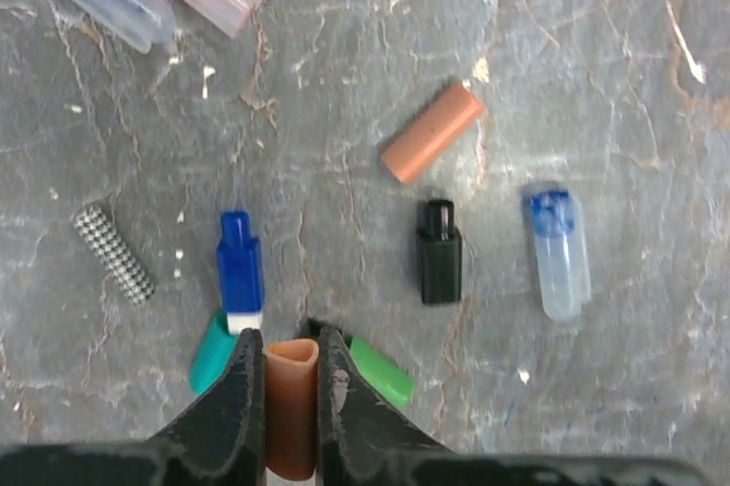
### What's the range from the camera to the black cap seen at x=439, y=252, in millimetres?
Approximately 169 mm.

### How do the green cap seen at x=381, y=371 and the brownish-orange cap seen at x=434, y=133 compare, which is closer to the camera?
The nearer one is the brownish-orange cap.

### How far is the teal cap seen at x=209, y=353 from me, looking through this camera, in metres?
About 0.194 m from the camera.

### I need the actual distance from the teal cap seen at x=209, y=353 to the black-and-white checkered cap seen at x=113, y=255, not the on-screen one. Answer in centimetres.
I get 4.8 cm.

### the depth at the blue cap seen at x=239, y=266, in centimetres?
Roughly 17.6 cm from the viewpoint.

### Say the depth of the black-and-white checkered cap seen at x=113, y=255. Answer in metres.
The depth is 0.179 m.

